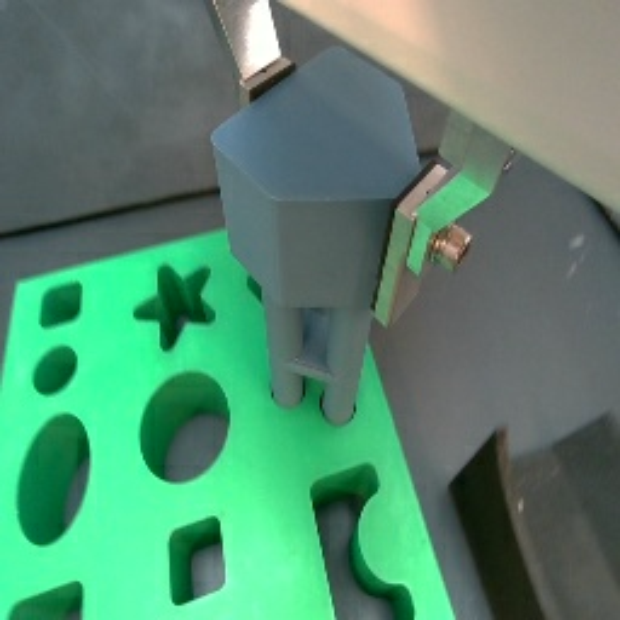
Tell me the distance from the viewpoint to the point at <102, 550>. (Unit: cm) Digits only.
19.8
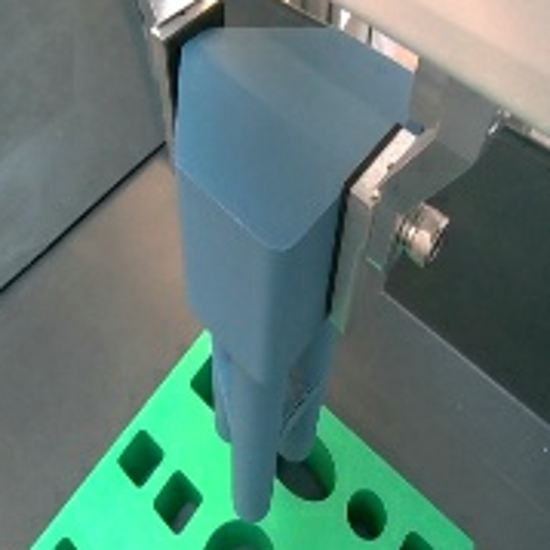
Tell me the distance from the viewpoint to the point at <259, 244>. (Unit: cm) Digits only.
11.3
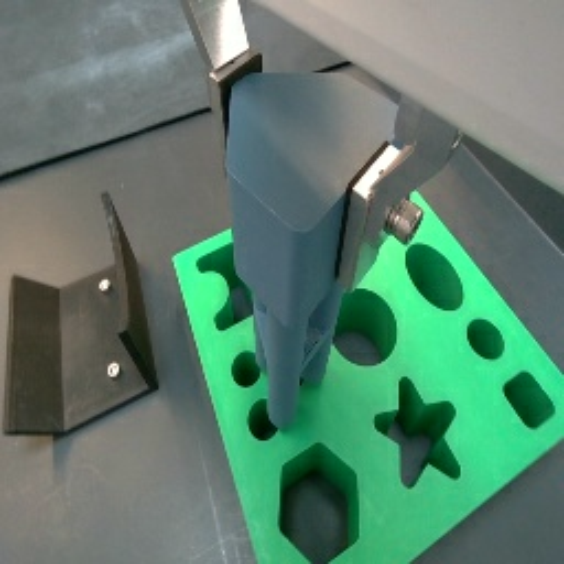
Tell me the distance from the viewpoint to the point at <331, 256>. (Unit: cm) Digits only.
13.1
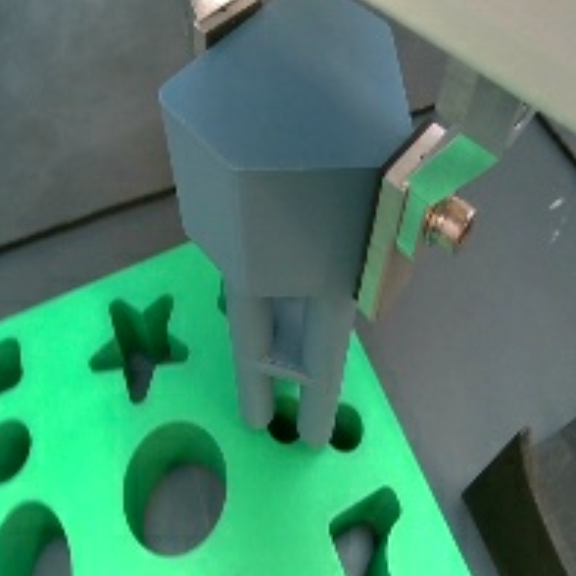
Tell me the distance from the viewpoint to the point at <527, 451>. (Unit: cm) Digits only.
23.6
